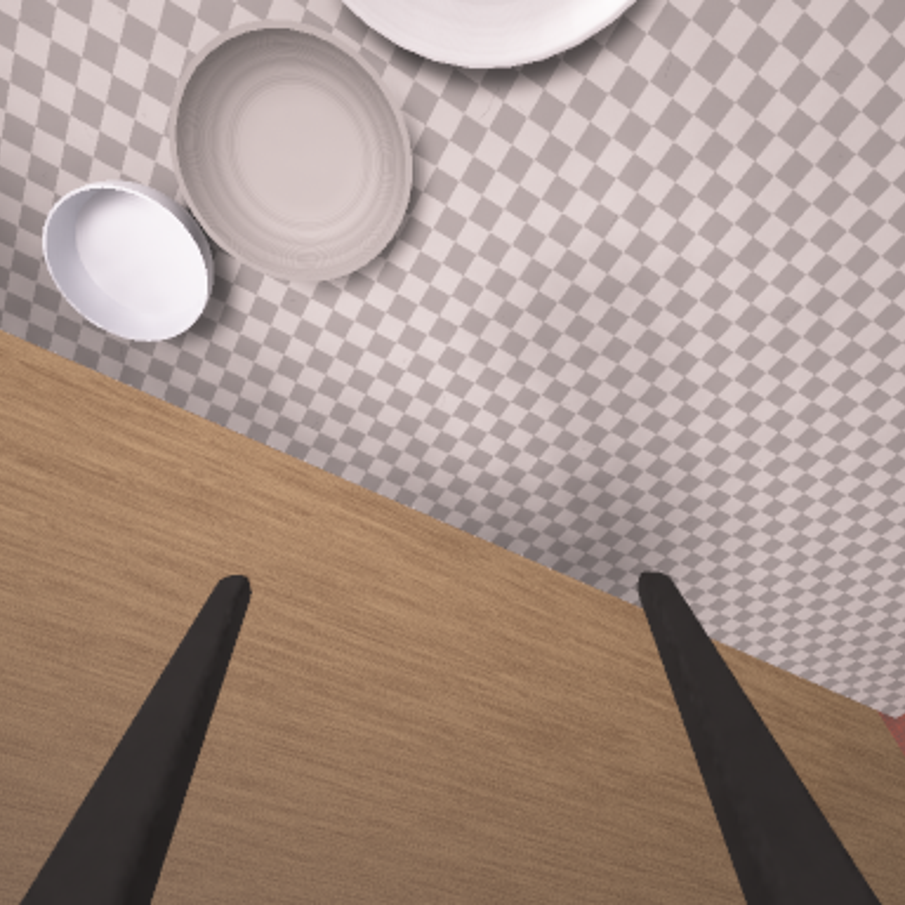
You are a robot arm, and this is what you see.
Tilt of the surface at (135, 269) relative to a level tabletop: 0 degrees
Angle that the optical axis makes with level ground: 54 degrees
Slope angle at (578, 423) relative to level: 0 degrees
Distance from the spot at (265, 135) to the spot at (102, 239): 10 cm
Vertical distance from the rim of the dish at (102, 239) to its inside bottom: 2 cm
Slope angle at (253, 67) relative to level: 38 degrees
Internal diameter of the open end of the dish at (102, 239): 8 cm
